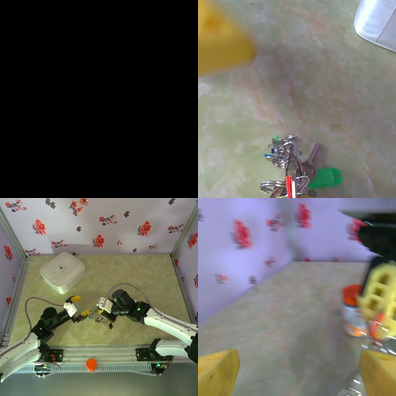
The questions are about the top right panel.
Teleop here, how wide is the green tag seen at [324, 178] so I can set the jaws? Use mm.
Maybe 21mm.
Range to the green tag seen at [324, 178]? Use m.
Its depth is about 0.257m.
